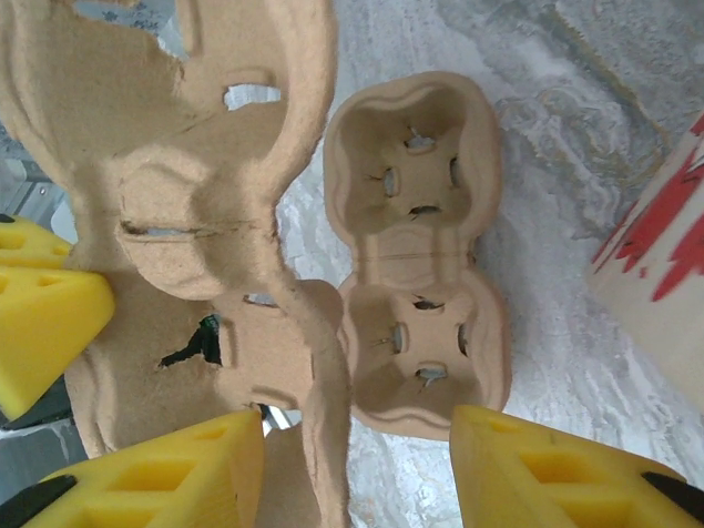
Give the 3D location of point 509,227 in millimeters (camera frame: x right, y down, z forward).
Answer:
(101, -23, 278)

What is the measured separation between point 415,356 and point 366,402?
4.7 centimetres

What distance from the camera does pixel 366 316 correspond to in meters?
0.286

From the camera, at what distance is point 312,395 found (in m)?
0.101

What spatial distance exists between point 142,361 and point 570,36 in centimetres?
29.1

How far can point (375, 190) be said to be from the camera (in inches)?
11.67

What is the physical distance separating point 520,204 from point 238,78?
0.662 ft

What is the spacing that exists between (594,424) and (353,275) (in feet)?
0.558

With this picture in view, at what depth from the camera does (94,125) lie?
0.404ft

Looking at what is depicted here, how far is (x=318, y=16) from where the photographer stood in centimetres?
7.2

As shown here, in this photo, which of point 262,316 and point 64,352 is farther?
point 262,316

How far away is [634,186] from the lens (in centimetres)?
24.7

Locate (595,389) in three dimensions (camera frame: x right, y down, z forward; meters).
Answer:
(0.146, 0.075, 0.256)

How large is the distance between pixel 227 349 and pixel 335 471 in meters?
0.077

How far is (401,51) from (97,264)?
0.263 meters

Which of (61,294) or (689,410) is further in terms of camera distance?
(689,410)

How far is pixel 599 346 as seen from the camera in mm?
255

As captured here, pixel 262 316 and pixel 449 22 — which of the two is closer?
pixel 262 316

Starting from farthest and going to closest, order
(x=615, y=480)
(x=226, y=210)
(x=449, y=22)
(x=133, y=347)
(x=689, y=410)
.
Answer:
(x=449, y=22), (x=689, y=410), (x=133, y=347), (x=226, y=210), (x=615, y=480)

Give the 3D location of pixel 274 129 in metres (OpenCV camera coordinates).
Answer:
(-0.020, -0.035, 0.112)

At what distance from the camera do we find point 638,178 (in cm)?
24.6

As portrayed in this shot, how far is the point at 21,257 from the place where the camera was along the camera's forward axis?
0.123m

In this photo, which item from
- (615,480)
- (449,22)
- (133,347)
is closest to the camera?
(615,480)
